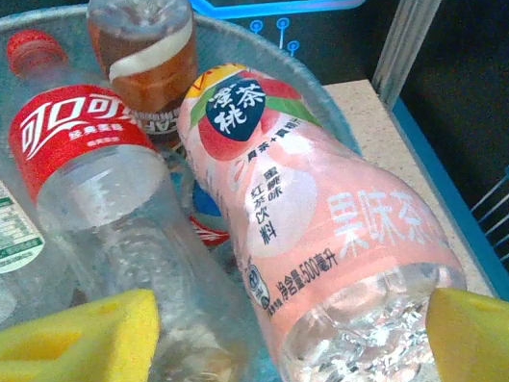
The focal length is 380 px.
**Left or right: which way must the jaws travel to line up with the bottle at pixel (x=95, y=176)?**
left

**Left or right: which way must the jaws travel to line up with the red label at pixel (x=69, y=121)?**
left

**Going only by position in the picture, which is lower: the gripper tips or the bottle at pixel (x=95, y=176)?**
the gripper tips

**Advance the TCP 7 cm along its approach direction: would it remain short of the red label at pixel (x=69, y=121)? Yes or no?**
yes

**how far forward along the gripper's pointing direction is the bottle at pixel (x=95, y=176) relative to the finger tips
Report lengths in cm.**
7.4 cm

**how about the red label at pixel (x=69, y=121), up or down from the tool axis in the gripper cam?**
up

